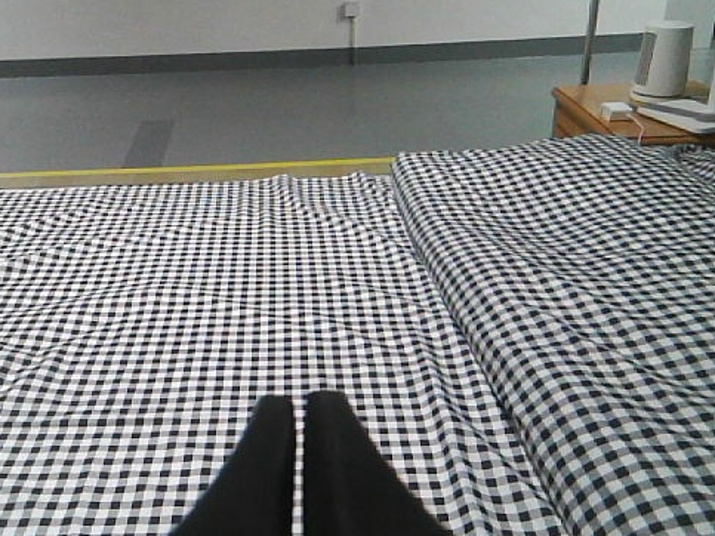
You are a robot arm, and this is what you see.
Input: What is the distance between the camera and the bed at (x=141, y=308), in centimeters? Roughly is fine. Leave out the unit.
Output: 101
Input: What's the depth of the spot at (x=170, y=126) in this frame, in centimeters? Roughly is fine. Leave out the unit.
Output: 344
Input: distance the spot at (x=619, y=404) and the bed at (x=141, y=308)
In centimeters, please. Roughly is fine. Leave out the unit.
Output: 63
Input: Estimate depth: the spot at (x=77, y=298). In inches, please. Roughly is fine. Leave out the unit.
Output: 41
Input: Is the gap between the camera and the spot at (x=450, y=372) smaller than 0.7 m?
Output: no
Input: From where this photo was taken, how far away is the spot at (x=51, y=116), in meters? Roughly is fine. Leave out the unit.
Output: 3.63
